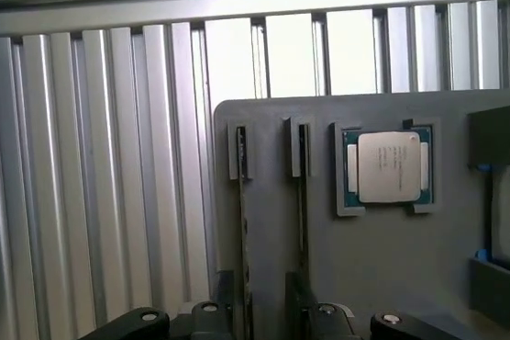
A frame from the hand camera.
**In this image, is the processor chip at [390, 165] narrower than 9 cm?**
Yes

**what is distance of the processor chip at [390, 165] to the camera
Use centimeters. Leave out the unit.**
21.5

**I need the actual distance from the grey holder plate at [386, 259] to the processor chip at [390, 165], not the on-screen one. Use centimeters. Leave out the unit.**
6.2

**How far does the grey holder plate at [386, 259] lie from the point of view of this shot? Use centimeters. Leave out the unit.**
23.2

